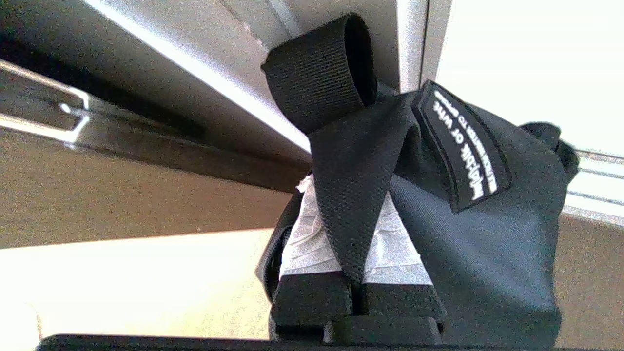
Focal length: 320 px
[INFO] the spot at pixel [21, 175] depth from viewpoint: 12.2 cm.
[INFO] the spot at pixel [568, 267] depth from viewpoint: 54.1 cm.
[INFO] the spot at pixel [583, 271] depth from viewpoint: 53.5 cm.
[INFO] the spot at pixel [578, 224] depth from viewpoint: 54.2 cm.
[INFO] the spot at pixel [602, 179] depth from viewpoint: 48.6 cm.
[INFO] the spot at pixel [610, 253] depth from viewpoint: 52.8 cm.
